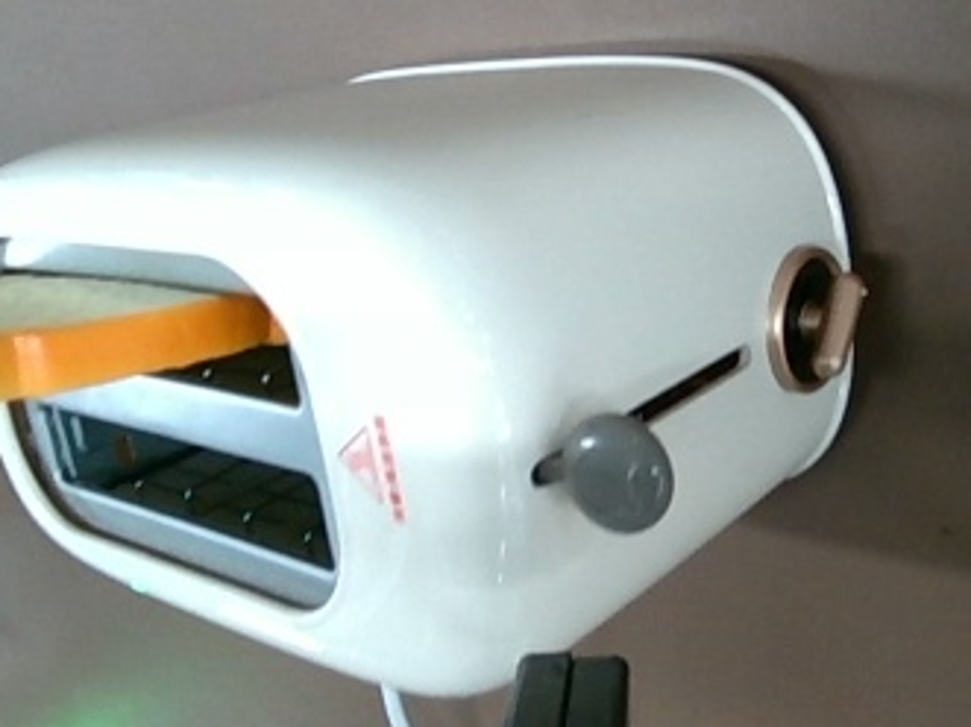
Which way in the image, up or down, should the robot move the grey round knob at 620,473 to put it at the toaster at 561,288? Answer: up
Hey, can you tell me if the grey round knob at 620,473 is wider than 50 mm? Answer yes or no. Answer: no
